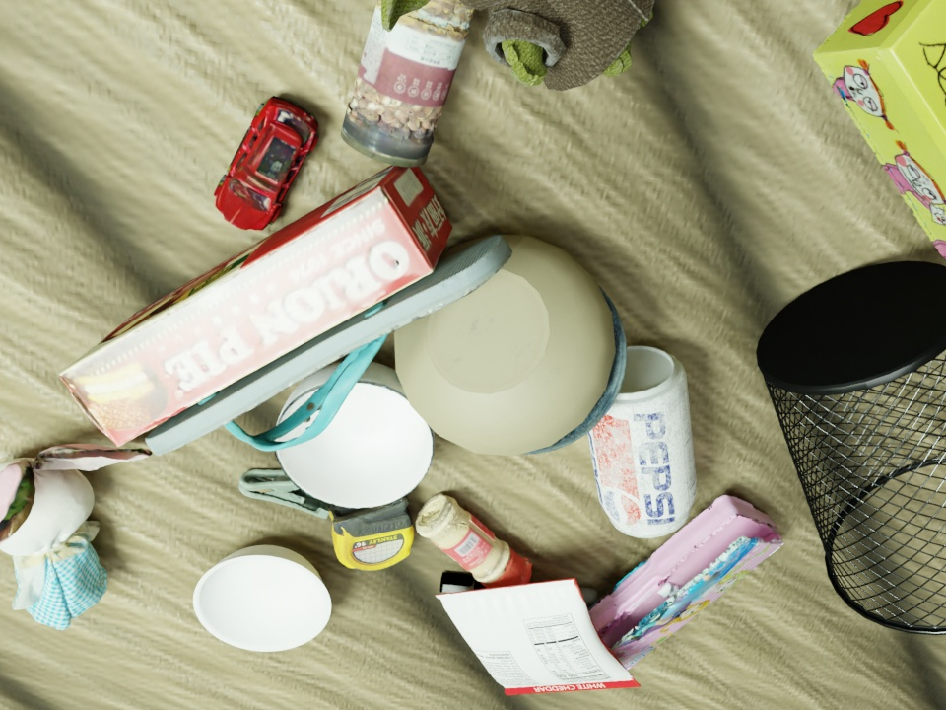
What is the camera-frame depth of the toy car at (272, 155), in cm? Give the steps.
Edges: (297, 105), (234, 226)
True size across the line of sight ≈ 8.7 cm
Size in pixels = √((297 - 234)² + (226 - 105)²) = 136 px
Focal length ≈ 900 px
Distance = focal length · true size / size in pixels = 900 · 8.7 / 136 = 57.6 cm
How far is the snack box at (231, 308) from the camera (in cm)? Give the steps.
Edges: (82, 410), (439, 201)
True size across the line of sight ≈ 26.4 cm
Size in pixels = √((439 - 82)² + (410 - 201)²) = 414 px
Distance = focal length · true size / size in pixels = 900 · 26.4 / 414 = 57.4 cm
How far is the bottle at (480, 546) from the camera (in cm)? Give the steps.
Edges: (427, 501), (528, 582)
True size across the line of sight ≈ 10.9 cm
Size in pixels = √((528 - 427)² + (582 - 501)²) = 129 px
Distance = focal length · true size / size in pixels = 900 · 10.9 / 129 = 76.0 cm
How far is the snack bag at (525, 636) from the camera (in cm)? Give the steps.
Edges: (437, 597), (637, 686)
True size across the line of sight ≈ 18.4 cm
Size in pixels = √((637 - 437)² + (686 - 597)²) = 219 px
Distance = focal length · true size / size in pixels = 900 · 18.4 / 219 = 75.6 cm
